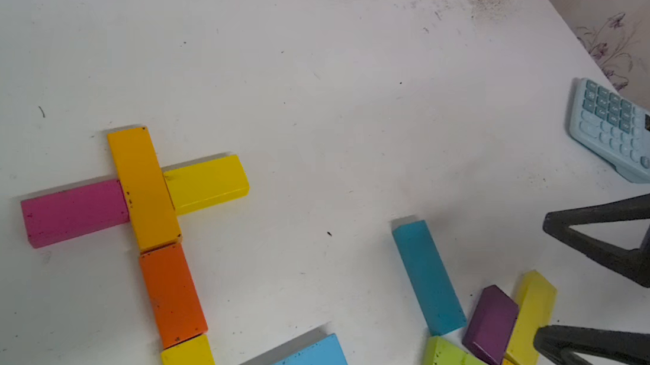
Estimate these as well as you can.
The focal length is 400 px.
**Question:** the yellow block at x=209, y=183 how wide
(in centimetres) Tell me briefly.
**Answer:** The yellow block at x=209, y=183 measures 3.4 centimetres across.

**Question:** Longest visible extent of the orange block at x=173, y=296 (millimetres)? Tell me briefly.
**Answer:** Taking its longest dimension, the orange block at x=173, y=296 measures about 61 millimetres.

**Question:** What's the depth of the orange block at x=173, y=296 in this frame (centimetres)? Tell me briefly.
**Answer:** The orange block at x=173, y=296 has a depth from the camera of 26.7 centimetres.

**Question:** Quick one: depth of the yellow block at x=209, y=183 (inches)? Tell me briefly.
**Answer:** The yellow block at x=209, y=183 appears at a camera distance of 12.1 inches.

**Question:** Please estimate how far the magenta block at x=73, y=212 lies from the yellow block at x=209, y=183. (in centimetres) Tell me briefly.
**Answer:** The magenta block at x=73, y=212 and the yellow block at x=209, y=183 are 9.2 centimetres apart.

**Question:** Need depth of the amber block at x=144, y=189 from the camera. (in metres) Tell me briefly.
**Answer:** The amber block at x=144, y=189 appears at a camera distance of 0.289 metres.

